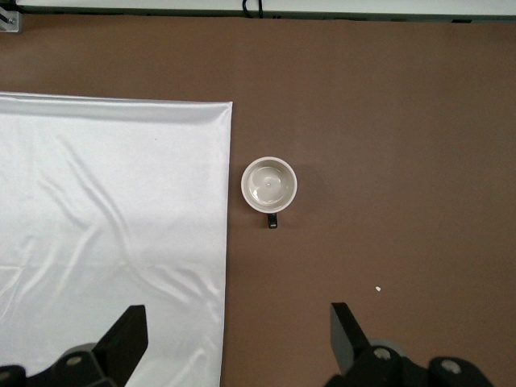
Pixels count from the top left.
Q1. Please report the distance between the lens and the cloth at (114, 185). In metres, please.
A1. 0.614

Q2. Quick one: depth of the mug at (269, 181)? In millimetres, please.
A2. 607

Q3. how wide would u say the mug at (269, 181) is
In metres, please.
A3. 0.101

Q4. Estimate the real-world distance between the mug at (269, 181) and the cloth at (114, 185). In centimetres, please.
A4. 30.7

